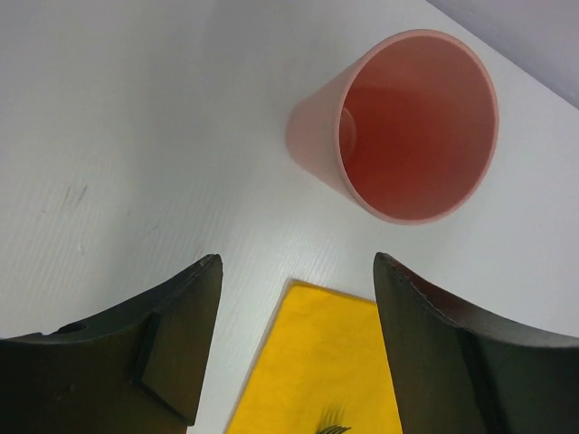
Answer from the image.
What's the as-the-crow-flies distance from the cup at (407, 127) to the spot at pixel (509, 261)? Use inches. 9.0 in
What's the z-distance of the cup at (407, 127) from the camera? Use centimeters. 22.0 cm
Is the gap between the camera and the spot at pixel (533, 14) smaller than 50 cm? Yes
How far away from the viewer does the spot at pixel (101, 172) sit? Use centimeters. 24.4 cm
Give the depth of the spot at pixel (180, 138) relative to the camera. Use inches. 10.0 in
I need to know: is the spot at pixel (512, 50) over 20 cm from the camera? Yes
